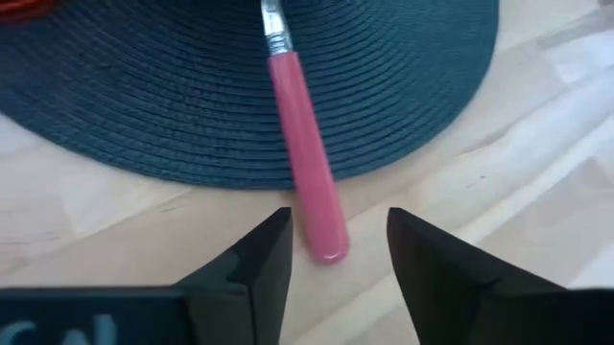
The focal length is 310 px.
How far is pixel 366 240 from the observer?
14.9cm

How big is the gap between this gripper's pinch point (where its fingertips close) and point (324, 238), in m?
0.027

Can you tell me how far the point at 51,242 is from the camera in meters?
0.111

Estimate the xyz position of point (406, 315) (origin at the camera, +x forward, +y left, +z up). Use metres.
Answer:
(0.144, -0.047, -0.068)

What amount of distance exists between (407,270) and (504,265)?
0.091 feet

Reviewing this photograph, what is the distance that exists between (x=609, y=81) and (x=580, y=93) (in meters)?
0.041

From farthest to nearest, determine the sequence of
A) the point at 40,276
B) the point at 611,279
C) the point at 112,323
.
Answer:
the point at 611,279 > the point at 40,276 > the point at 112,323

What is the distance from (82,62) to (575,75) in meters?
0.328

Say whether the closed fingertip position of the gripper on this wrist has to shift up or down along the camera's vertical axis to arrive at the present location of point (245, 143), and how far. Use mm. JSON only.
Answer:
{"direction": "up", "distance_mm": 31}

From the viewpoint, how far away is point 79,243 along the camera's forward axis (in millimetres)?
114

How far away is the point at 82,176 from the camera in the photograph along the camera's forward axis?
0.120 meters

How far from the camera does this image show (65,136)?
12.0 centimetres

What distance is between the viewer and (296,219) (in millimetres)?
143

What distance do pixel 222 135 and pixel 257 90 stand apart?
30 millimetres

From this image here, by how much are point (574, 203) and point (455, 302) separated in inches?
7.87

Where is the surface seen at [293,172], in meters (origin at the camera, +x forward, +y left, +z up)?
(0.137, 0.006, -0.001)

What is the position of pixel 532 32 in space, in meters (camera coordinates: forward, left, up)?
(0.243, -0.180, 0.109)

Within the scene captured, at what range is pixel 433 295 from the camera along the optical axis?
0.075m

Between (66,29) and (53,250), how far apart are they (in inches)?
3.65

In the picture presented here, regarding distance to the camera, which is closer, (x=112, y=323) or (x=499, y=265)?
(x=112, y=323)

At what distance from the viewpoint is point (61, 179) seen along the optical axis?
0.386 ft

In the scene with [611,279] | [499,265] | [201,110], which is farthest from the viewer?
[611,279]

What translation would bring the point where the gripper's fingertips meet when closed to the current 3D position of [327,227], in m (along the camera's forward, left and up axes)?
(0.024, 0.001, -0.006)

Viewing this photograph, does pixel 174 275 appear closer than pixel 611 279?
Yes

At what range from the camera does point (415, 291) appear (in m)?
0.084

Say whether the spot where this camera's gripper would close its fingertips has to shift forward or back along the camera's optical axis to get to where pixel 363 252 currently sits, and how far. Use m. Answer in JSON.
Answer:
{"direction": "forward", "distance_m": 0.038}

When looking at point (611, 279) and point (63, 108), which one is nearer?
point (63, 108)
